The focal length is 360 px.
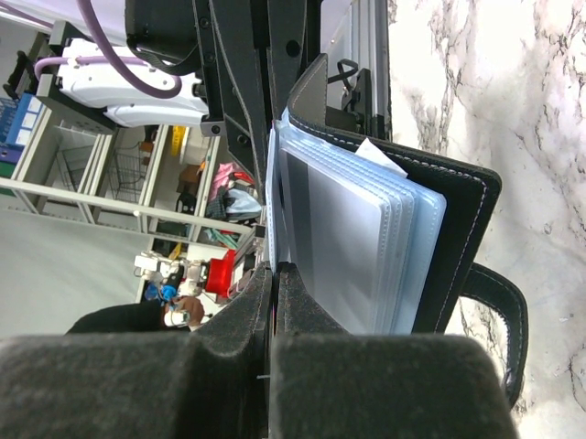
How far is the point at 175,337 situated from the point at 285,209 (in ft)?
0.38

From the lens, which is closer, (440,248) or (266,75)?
(440,248)

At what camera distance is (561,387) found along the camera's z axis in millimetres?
183

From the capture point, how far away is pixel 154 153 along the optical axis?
2.16 meters

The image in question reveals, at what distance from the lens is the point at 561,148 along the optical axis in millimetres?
207

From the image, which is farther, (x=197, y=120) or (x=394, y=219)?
(x=197, y=120)

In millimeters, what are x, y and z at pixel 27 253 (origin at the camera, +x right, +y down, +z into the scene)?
(-1717, 203, 2271)

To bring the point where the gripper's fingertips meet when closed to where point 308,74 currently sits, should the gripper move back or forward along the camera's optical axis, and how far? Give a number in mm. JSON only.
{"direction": "forward", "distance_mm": 28}

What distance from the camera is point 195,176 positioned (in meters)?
2.41

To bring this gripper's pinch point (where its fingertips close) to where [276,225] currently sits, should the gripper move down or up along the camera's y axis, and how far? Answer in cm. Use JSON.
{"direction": "up", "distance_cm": 1.8}

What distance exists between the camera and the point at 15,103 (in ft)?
6.61

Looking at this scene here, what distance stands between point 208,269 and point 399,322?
1054mm

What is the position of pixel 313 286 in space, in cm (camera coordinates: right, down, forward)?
(0.7, 2.7, 15.2)

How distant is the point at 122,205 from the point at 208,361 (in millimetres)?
2157

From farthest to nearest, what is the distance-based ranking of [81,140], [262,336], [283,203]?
1. [81,140]
2. [283,203]
3. [262,336]

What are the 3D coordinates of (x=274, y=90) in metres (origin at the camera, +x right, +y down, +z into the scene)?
(-0.011, -0.067, 0.182)

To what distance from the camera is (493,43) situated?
0.904 feet

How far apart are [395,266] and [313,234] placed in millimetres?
37

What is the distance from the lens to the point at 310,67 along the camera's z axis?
18.3 centimetres

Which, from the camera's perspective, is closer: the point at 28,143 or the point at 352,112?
the point at 352,112

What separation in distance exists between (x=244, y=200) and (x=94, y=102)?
5.682 feet

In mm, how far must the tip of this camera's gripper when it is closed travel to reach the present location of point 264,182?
46

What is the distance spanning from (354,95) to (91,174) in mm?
1957

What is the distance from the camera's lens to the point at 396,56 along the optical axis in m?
0.43

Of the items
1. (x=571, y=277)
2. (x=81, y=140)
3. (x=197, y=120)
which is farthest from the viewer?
(x=81, y=140)

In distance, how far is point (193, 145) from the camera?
226.1 centimetres

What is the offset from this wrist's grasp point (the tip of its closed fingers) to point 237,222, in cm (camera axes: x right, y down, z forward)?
(-34.7, -1.6, 202.7)
